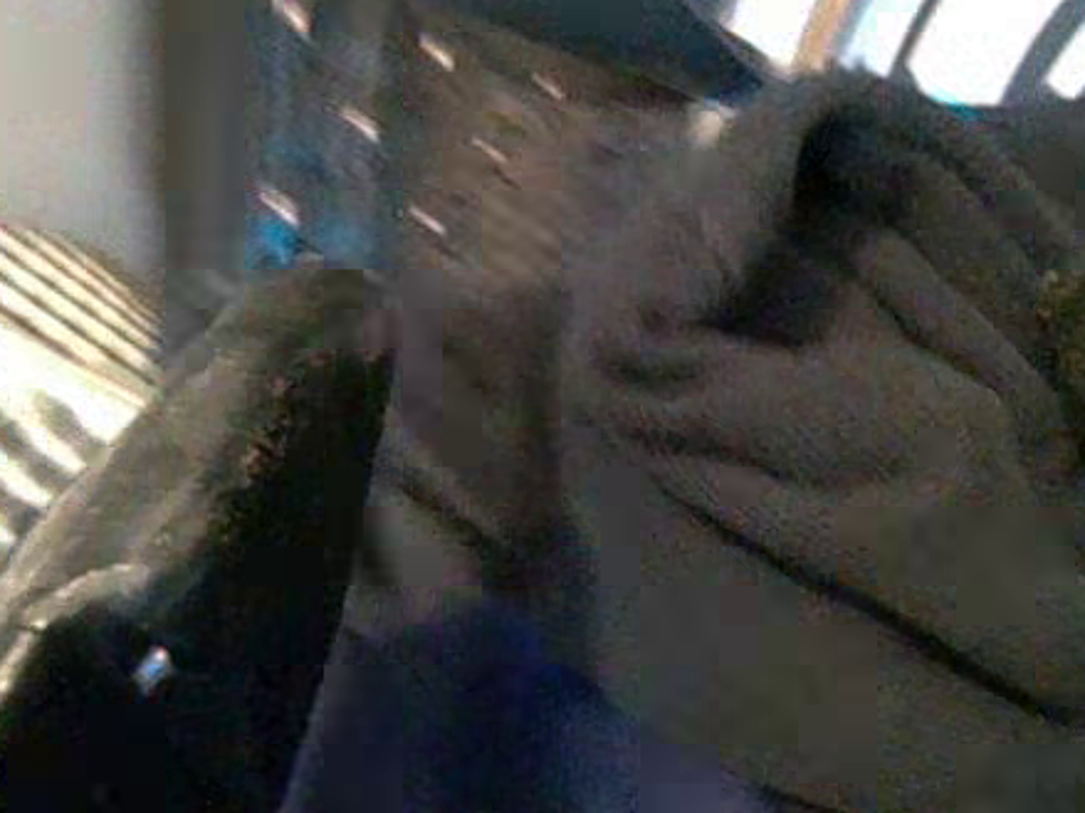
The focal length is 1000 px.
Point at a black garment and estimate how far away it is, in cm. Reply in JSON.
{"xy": [767, 463], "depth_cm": 9.4}
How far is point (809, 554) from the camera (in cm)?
9.0
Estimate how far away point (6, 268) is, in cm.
18.7
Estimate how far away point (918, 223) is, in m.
0.104
